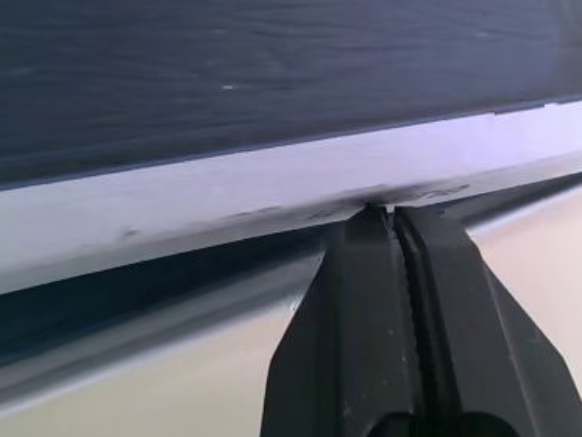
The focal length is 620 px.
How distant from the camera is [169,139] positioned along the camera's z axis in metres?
0.08

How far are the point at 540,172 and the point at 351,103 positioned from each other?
0.04 m

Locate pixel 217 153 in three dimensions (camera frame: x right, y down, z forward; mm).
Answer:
(-10, -9, 82)

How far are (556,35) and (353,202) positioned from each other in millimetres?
52

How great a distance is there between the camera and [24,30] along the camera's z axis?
0.08m

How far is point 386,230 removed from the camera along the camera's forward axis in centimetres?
8.4

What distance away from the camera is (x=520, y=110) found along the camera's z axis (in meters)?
0.10

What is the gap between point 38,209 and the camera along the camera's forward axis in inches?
2.97

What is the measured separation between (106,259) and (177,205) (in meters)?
0.01

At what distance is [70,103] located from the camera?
7.8 centimetres

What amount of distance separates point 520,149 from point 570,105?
15 mm

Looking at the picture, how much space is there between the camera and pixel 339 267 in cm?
7.5

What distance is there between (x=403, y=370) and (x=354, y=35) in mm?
52

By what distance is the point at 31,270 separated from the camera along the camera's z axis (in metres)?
0.08

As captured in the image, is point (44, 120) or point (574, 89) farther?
point (574, 89)

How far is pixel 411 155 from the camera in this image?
3.60 inches

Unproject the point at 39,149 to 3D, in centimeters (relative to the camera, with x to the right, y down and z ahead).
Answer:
(-3.0, -0.8, 7.6)

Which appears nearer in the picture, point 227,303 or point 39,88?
point 39,88

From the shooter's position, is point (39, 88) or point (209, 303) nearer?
point (39, 88)

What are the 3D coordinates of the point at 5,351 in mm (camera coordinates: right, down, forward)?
(-45, 21, 102)

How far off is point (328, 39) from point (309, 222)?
27 millimetres
